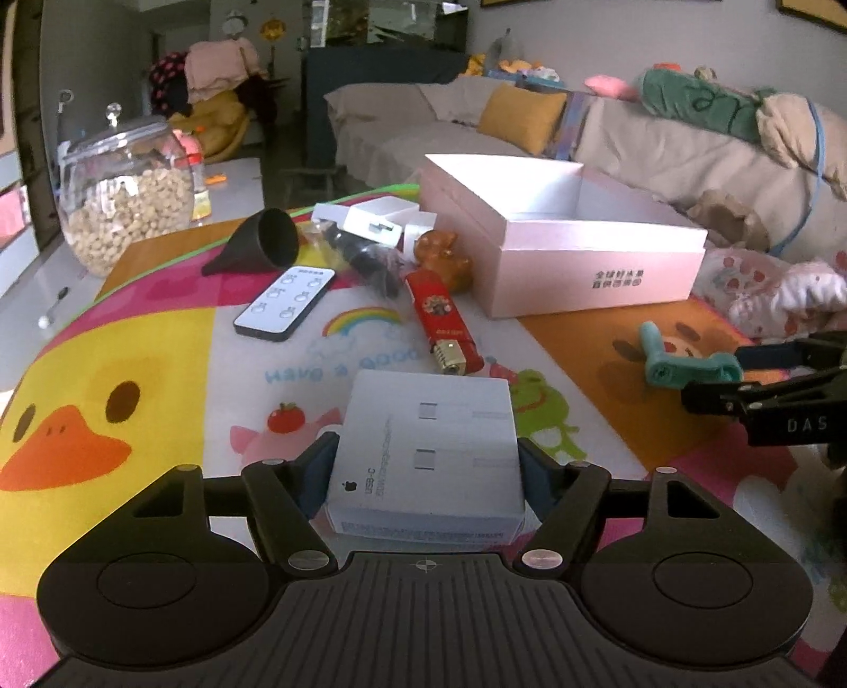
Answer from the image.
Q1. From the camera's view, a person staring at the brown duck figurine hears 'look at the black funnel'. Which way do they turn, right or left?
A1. Left

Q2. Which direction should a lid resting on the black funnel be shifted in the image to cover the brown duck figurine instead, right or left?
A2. Right

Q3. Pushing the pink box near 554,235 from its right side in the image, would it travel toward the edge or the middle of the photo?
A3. The middle

